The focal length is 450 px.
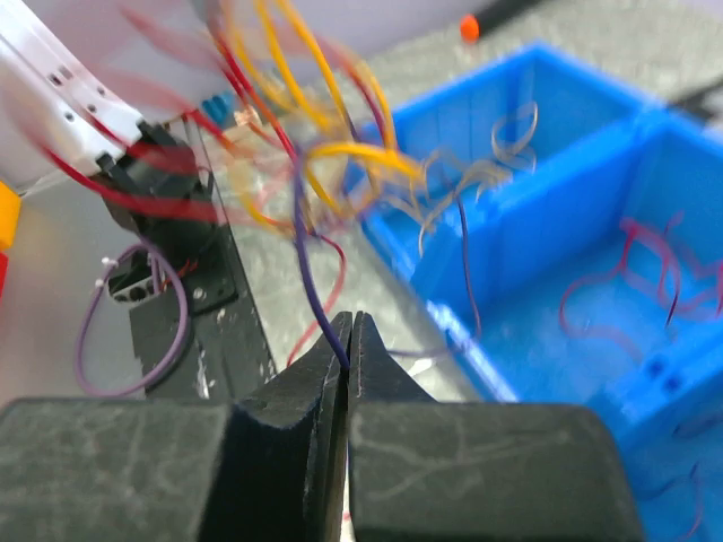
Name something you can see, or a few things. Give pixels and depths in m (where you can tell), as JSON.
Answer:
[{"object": "blue bin", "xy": [633, 226], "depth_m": 0.403}, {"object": "purple cable", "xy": [303, 264]}]

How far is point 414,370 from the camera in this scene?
376 mm

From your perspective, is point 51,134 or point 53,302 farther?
point 53,302

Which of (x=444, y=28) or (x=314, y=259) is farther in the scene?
(x=444, y=28)

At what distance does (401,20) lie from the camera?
0.720 m

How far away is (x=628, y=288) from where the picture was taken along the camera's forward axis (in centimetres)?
38.1

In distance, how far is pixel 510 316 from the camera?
1.269 feet

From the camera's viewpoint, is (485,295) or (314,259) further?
(314,259)

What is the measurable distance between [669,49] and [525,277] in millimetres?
428

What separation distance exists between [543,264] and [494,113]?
172 millimetres

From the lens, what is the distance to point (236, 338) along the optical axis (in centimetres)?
42.8

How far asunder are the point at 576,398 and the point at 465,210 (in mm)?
166

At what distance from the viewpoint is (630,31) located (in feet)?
2.017

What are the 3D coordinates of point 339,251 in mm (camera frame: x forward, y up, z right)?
(471, 19, -33)

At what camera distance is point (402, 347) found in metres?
0.391

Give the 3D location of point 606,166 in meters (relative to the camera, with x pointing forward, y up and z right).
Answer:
(0.337, 0.078, 0.180)

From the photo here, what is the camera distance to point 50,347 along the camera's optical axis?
46.2cm

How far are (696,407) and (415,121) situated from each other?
0.316m
